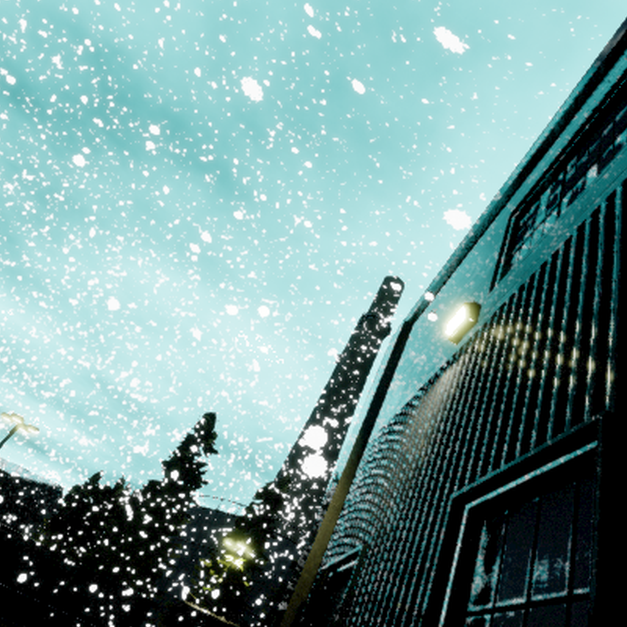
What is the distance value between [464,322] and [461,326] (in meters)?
0.09

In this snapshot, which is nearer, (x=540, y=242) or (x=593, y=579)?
(x=593, y=579)

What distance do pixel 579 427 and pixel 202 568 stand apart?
1675 inches

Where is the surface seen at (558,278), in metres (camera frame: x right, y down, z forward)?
(1.87, -0.27, 3.56)

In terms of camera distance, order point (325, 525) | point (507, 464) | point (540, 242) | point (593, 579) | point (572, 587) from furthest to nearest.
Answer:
point (325, 525) > point (540, 242) > point (507, 464) > point (572, 587) > point (593, 579)

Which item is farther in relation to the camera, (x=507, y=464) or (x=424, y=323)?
(x=424, y=323)

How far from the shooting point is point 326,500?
756cm

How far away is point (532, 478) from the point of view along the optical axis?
2.73m

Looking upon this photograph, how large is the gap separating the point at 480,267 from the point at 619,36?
9.55ft

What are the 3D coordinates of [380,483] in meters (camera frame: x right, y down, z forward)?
(0.81, 1.96, 5.80)

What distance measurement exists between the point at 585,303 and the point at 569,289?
13.8 inches

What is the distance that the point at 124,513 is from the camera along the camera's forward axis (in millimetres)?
45039

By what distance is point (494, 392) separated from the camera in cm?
372

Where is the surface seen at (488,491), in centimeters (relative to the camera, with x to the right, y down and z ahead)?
(114, 114, 312)

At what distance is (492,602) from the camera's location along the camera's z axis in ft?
8.82

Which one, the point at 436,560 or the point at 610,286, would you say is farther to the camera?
the point at 436,560

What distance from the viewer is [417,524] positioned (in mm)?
3967

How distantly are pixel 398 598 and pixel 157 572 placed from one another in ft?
147

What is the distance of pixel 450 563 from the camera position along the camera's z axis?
3168mm

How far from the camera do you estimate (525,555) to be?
102 inches

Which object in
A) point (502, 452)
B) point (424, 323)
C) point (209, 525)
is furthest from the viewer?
point (209, 525)

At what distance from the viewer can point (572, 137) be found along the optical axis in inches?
200

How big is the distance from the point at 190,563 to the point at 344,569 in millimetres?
44998
